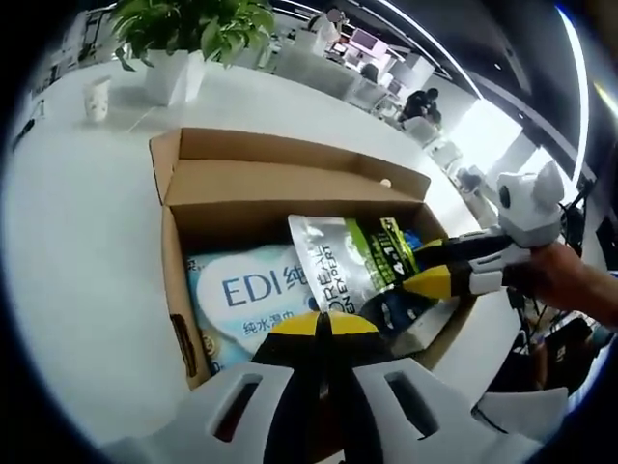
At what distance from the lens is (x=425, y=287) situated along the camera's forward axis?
154 millimetres

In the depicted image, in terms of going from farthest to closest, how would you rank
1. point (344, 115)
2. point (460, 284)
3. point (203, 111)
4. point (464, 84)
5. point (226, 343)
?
1. point (464, 84)
2. point (344, 115)
3. point (203, 111)
4. point (460, 284)
5. point (226, 343)

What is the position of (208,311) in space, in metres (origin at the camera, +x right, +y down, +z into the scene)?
(-0.063, 0.050, 0.098)

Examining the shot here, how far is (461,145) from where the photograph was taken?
3.954m

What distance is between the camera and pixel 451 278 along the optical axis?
14.0 cm

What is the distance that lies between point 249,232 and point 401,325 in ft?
0.477

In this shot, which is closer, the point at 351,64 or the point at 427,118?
the point at 427,118

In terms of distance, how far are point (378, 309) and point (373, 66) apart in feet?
9.728

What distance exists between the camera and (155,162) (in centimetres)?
8.4

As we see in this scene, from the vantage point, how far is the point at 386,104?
3.398 meters

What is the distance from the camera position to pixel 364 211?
0.199 m

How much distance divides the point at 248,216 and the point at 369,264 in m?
0.108

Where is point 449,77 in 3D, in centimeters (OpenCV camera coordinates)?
(382.1, -426.1, 385.4)

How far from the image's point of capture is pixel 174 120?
26.7 cm

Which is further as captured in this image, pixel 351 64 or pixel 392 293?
pixel 351 64

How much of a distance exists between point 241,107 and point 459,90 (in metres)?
6.363

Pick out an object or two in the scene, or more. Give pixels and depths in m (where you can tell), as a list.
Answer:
- white desk (68,222)
- paper cup (98,99)
- EDI wipes pack (245,290): 0.116 m

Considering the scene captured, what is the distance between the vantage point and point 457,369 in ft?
0.681
